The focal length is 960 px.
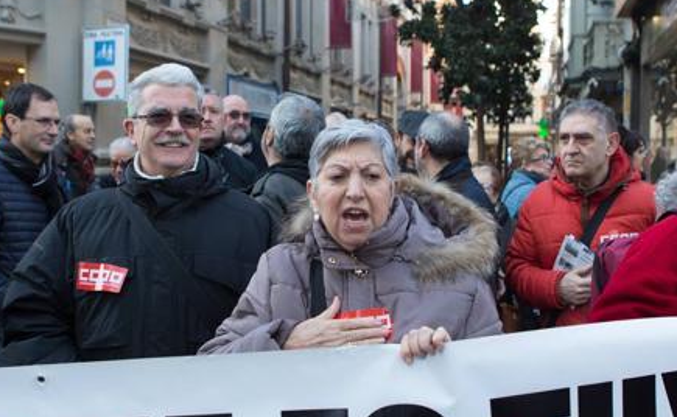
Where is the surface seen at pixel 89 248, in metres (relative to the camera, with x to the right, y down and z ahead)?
(-0.79, 0.13, 3.04)

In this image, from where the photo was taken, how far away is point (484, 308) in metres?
2.69

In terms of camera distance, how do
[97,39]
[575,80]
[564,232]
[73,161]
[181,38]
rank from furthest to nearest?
[575,80], [181,38], [97,39], [73,161], [564,232]

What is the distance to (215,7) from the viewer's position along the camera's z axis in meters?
23.0

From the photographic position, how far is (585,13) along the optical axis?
80.5 ft

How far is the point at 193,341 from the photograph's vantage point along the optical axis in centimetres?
308

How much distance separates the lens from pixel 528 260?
4.51 metres

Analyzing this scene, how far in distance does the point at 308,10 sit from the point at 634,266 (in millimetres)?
31175

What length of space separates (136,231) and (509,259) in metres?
2.12

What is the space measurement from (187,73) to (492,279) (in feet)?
4.23

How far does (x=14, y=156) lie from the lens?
4682 mm

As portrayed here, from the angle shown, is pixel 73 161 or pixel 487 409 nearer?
pixel 487 409

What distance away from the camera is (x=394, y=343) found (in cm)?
261

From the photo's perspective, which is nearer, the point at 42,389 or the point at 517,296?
the point at 42,389

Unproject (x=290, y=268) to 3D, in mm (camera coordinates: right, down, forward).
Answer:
(-139, 172, 2763)

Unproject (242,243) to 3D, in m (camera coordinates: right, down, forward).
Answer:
(-0.32, 0.12, 3.22)

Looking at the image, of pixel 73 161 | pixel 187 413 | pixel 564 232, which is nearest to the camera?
pixel 187 413

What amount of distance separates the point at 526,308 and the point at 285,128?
1532mm

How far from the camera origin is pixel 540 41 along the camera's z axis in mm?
20963

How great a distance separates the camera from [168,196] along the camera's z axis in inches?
125

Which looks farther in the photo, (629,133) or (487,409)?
(629,133)

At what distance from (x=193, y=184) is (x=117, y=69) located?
14039 millimetres

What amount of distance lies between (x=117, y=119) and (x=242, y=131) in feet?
40.2
